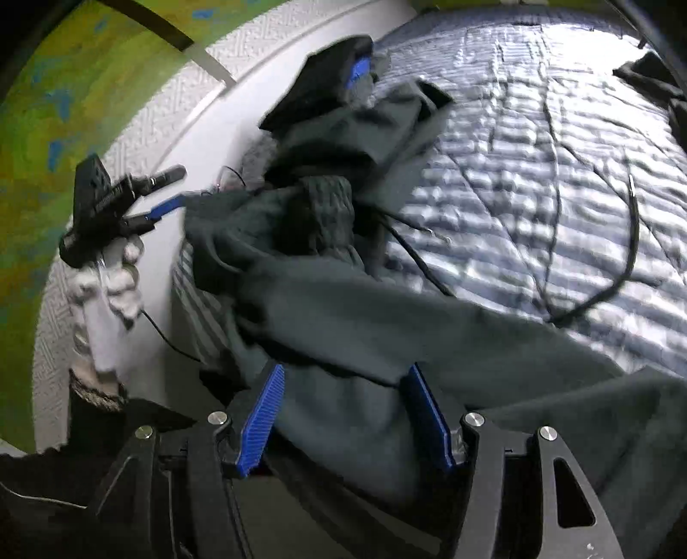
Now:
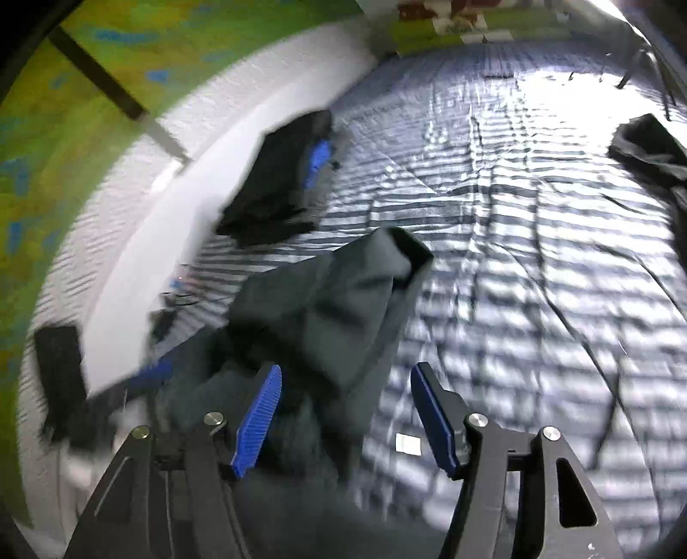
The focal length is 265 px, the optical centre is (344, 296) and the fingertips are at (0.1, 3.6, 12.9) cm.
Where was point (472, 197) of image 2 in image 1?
[491, 85]
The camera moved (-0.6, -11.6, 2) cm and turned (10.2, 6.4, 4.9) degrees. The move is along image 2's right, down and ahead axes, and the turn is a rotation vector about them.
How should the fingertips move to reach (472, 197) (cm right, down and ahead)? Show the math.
In image 1: (491, 85)
Lens distortion: too large to triangulate
Depth by eye: about 23.6 cm
Right of the camera: about 13.2 cm
Down from the camera: about -10.2 cm
From the fingertips = (right, down, depth) - fingertips = (13.2, -10.2, 23.6) - (0.1, 3.6, 12.9) = (13.1, -13.8, 10.7) cm
Would the fingertips close on that exact spot? no
